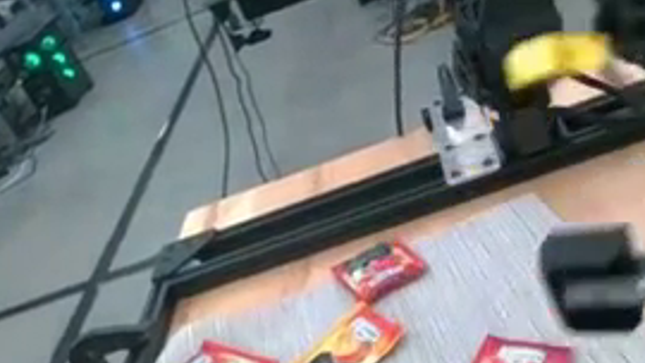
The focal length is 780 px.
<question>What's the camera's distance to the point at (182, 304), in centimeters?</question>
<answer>72.8 centimeters</answer>
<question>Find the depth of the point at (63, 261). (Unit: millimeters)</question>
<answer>3085 millimeters</answer>
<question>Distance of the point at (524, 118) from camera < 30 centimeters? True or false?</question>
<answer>false</answer>
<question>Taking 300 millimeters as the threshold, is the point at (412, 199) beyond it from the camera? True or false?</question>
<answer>true</answer>
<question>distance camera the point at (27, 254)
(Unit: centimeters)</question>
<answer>330.7 centimeters</answer>
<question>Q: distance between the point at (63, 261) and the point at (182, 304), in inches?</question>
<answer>99.2 inches</answer>
